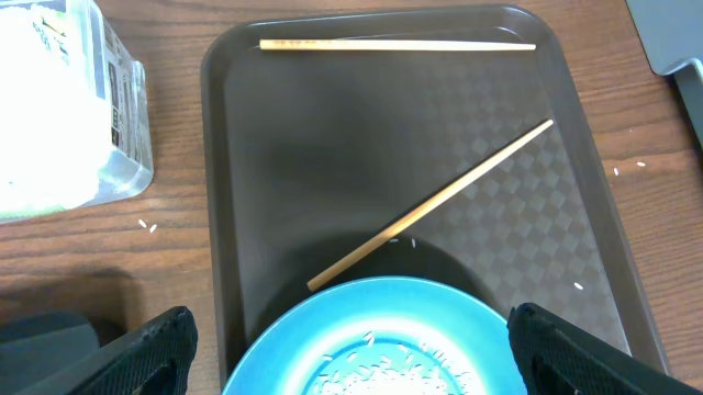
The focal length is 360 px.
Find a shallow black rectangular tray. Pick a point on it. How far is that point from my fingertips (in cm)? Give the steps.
Where the fingertips would meet: at (350, 324), depth ~ 9.5 cm
Shallow black rectangular tray: at (345, 131), depth ~ 28.4 cm
Ahead = object depth - fingertip depth = 28.4 - 9.5 = 18.9 cm
Right of the fingertips ~ -0.6 cm
Down from the fingertips ~ -8.7 cm
Total distance = sqrt(ahead**2 + right**2 + down**2) = sqrt(18.9**2 + (-0.6)**2 + (-8.7)**2) = 20.8 cm
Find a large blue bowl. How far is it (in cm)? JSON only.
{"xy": [387, 334], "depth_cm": 24.2}
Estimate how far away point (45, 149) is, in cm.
16.8
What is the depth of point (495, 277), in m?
0.265
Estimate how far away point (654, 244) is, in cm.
28.6
